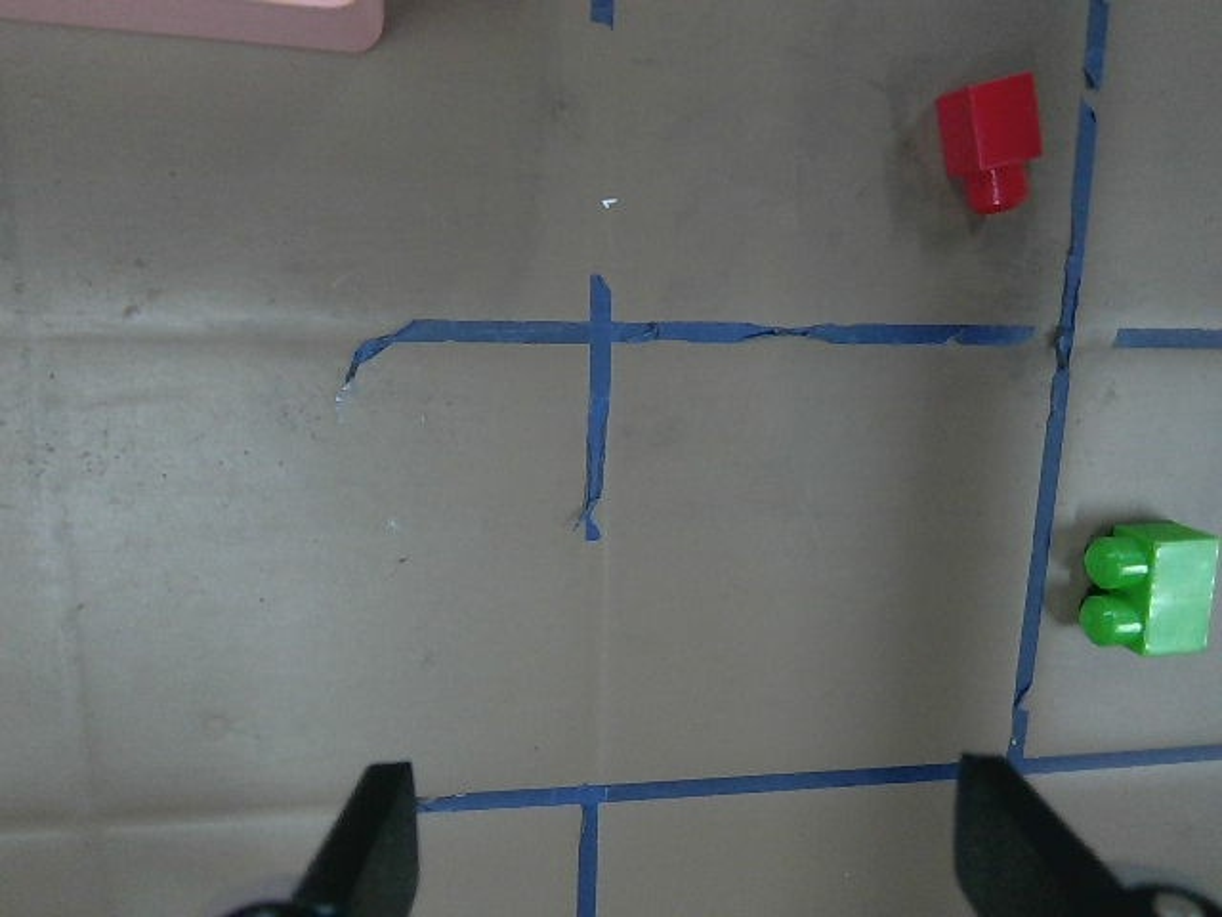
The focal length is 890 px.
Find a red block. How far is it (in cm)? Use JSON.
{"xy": [986, 119], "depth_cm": 38.9}
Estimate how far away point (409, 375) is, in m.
0.408
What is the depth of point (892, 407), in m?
0.444
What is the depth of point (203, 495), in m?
0.407
